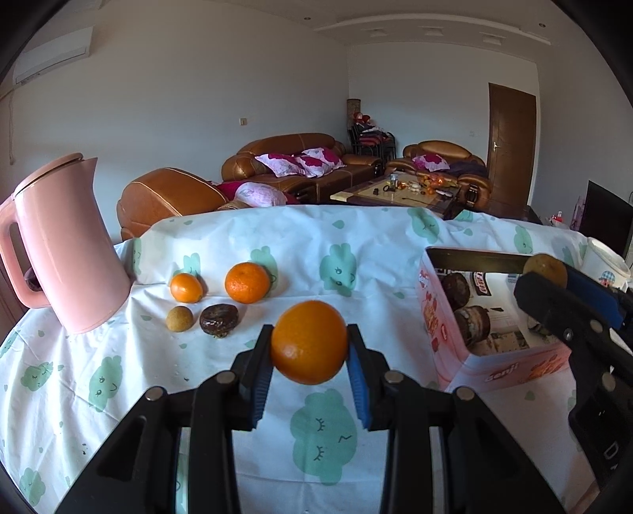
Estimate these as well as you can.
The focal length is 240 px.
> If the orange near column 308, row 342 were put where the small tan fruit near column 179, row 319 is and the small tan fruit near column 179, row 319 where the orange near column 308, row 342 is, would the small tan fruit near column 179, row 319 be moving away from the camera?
no
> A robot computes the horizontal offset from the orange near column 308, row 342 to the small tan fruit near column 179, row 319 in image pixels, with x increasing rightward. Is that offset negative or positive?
negative
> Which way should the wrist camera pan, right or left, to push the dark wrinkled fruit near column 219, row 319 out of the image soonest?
right
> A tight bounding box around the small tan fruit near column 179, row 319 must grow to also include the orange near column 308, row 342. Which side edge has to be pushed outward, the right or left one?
right
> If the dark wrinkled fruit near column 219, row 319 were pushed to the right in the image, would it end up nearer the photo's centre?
yes
